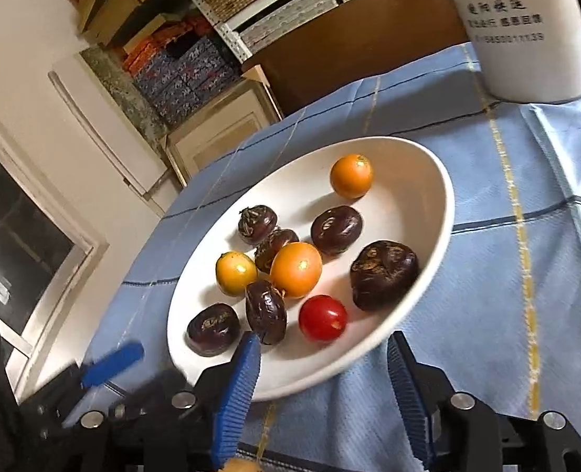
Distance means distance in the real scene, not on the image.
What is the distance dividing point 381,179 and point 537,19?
0.715 feet

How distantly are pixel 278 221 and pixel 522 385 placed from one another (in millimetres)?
265

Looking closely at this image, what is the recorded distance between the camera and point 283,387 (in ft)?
0.48

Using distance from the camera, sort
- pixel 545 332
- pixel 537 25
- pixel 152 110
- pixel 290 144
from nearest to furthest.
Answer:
pixel 545 332 → pixel 537 25 → pixel 290 144 → pixel 152 110

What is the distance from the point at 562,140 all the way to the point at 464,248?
0.443 ft

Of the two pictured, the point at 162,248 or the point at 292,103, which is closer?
the point at 162,248

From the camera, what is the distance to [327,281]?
0.23 meters

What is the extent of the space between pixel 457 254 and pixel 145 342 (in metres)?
0.35

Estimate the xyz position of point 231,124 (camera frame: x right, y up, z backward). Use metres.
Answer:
(-0.250, 0.457, -1.264)

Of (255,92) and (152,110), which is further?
(152,110)

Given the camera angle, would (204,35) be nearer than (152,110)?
Yes

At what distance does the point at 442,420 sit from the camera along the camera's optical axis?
65 millimetres

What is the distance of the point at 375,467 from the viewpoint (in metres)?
0.12

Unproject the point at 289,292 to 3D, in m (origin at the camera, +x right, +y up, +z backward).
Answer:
(-0.001, -0.037, -0.211)

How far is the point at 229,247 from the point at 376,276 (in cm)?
19.8

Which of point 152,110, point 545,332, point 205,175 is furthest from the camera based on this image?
point 152,110

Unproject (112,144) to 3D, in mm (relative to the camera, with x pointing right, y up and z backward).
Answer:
(-839, 432, -1304)

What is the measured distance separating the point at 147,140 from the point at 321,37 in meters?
0.97

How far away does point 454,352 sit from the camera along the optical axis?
5.67 inches

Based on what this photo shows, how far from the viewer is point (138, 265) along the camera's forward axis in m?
0.54

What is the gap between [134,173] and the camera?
4.583 ft

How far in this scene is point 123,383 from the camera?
1.052ft

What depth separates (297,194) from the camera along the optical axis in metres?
0.34
